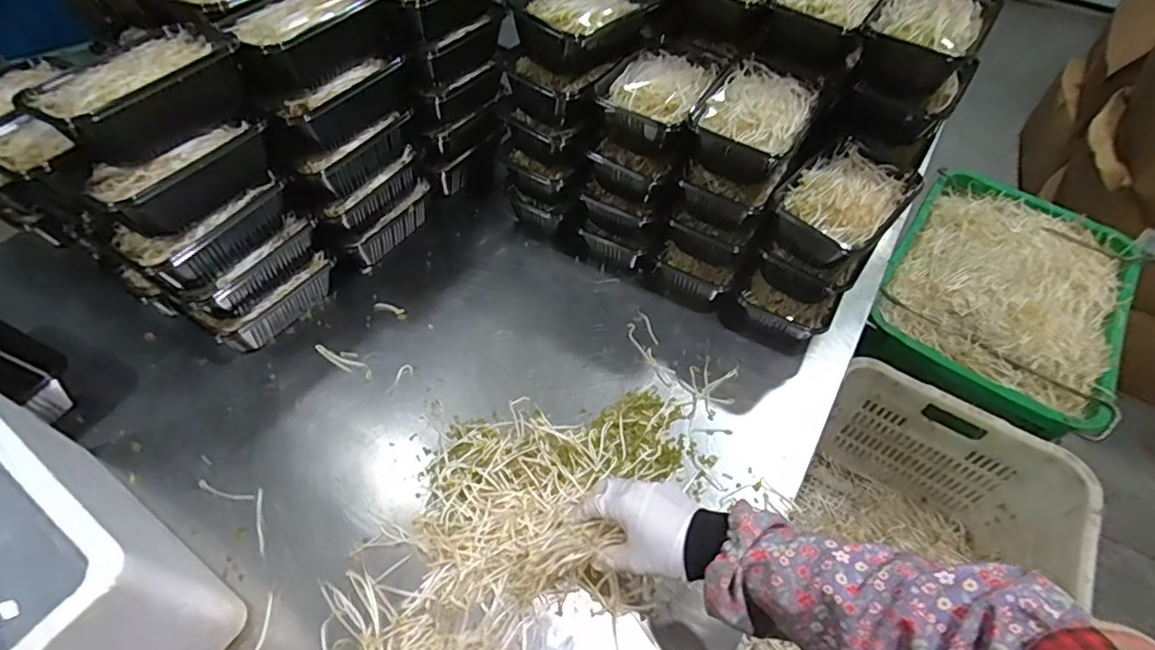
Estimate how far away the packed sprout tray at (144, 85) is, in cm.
56.5
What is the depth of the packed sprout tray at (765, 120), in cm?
67.2
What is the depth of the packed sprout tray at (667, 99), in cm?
70.3
